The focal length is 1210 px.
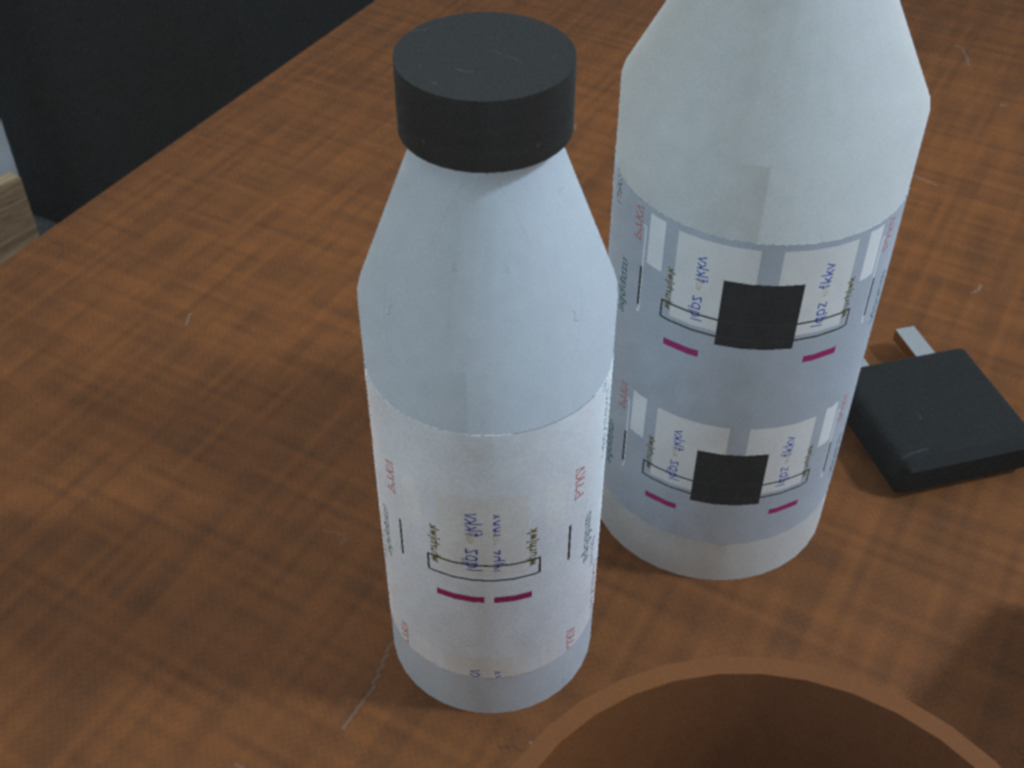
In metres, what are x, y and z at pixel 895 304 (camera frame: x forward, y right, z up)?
(0.398, 0.126, 0.026)

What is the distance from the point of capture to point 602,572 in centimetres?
31.7

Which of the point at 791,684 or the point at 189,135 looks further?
the point at 189,135

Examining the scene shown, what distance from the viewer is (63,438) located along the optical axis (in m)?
0.35

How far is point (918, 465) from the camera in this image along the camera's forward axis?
0.33 metres

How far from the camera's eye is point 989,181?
1.480ft

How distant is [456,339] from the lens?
0.690ft

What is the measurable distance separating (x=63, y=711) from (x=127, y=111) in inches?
48.47

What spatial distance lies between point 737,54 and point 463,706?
15.9 centimetres

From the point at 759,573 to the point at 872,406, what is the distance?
63 millimetres

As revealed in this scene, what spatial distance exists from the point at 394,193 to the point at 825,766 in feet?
0.39

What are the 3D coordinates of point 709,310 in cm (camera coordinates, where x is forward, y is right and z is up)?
(25.7, 4.2, 1.6)

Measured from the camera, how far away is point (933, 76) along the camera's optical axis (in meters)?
0.51

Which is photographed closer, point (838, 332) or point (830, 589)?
point (838, 332)

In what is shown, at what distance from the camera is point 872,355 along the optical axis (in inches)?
14.96

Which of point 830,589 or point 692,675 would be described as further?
point 830,589

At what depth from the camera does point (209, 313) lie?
1.292ft

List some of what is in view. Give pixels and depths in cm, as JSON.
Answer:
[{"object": "plug", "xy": [933, 418], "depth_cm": 34.1}]
